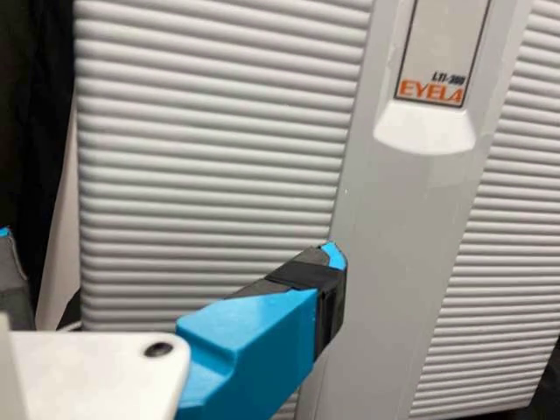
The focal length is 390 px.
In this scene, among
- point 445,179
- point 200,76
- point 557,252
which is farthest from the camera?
point 557,252

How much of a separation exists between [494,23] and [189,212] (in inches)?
6.80

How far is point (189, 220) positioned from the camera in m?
0.188

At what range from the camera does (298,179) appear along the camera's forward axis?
0.193 m

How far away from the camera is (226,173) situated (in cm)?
18.4

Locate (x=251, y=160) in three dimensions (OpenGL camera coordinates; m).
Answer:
(-0.012, 0.022, -0.184)

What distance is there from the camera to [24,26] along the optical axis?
699 mm

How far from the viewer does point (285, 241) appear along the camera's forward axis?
202 mm

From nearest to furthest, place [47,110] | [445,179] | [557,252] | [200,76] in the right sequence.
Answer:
[200,76] < [445,179] < [557,252] < [47,110]

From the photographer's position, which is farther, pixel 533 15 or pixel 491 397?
pixel 491 397

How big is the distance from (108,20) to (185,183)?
0.072m

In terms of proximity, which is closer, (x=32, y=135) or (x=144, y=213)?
(x=144, y=213)

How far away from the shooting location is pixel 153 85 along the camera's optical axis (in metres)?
0.165

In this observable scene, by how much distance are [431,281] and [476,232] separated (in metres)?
0.038

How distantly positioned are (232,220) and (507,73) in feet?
0.516

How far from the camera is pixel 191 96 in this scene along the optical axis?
0.170 metres

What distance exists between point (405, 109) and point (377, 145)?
2.2 cm

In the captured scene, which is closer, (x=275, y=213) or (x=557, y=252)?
(x=275, y=213)

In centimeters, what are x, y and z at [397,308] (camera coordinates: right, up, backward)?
(7.1, -5.9, -23.2)

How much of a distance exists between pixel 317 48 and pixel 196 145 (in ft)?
0.225

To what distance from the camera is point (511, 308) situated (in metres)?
0.259

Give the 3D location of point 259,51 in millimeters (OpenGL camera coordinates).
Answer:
(-8, 67, -169)

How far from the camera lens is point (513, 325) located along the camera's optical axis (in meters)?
0.265
